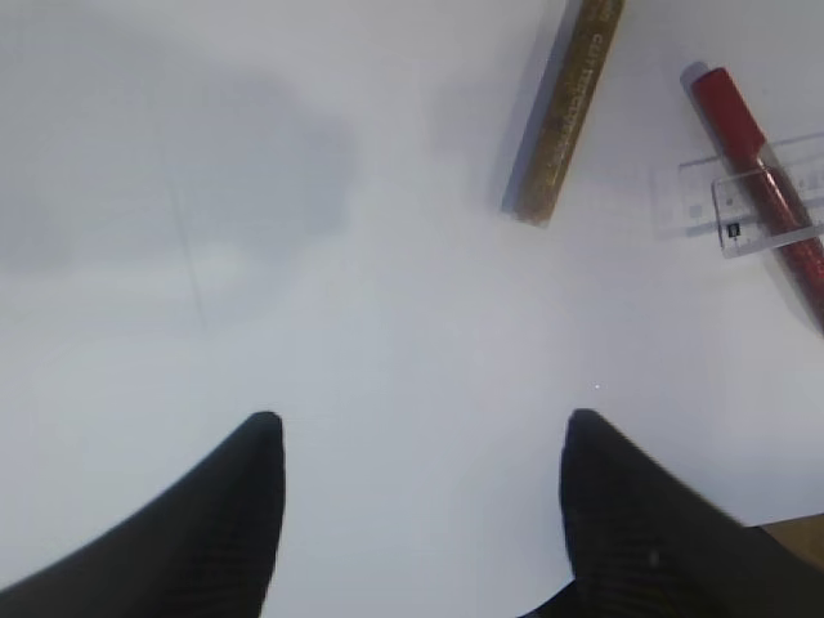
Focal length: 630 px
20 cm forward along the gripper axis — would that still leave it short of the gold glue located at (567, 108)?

No

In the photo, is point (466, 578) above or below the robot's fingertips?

Below

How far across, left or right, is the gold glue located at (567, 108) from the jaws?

Right 0.050 m

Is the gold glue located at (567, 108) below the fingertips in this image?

No

